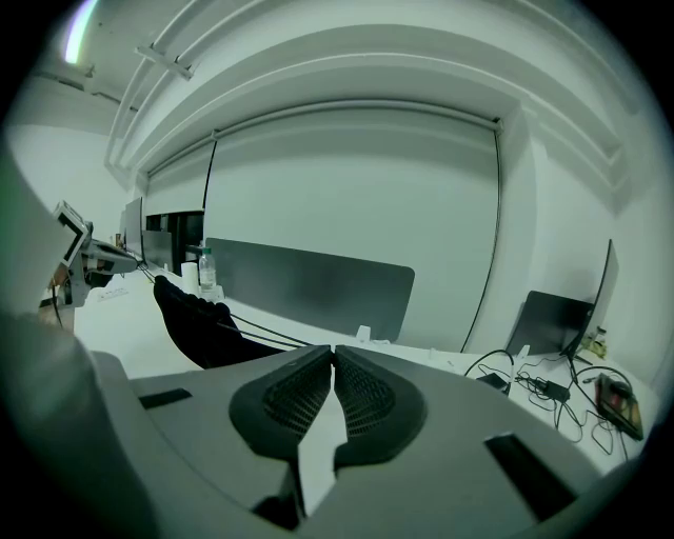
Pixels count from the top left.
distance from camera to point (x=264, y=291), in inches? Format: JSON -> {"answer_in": 20.8}
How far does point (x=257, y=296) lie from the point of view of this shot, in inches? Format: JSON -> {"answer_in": 21.3}
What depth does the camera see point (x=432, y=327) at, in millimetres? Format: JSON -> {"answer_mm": 654}
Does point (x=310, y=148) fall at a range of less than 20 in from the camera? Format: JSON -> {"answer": false}
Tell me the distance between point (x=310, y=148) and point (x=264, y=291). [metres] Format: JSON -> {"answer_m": 0.696}
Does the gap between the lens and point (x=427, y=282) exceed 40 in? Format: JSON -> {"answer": false}
